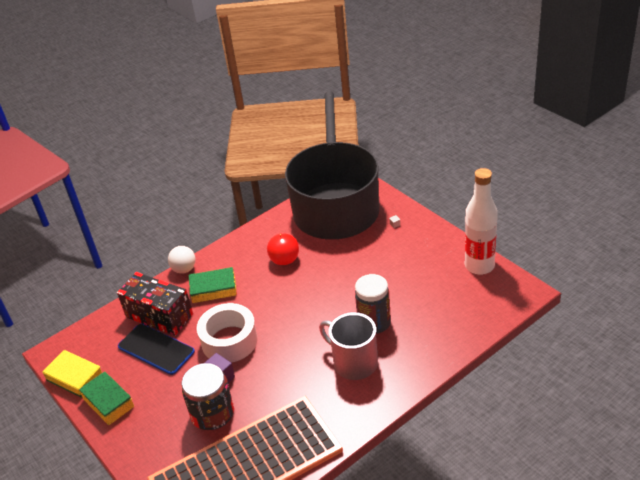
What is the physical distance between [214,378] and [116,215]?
2066 mm

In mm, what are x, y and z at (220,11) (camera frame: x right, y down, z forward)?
(-326, -749, 2767)

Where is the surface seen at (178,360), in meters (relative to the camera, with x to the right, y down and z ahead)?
(-0.265, 0.226, 1.584)

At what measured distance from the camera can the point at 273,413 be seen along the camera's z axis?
146.4cm

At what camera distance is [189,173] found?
353.2 cm

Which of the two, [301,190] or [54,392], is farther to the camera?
[301,190]

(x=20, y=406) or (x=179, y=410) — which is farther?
(x=20, y=406)

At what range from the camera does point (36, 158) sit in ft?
9.523

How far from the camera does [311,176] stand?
191.6cm

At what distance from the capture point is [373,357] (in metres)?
1.505

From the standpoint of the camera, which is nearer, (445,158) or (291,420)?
(291,420)

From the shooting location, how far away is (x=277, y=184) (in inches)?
134.53

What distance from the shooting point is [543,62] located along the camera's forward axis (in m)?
3.501

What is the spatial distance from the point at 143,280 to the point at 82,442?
110.6 centimetres

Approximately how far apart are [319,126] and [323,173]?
3.226 ft

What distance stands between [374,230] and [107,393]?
0.654m

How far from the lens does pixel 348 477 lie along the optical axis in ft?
7.803
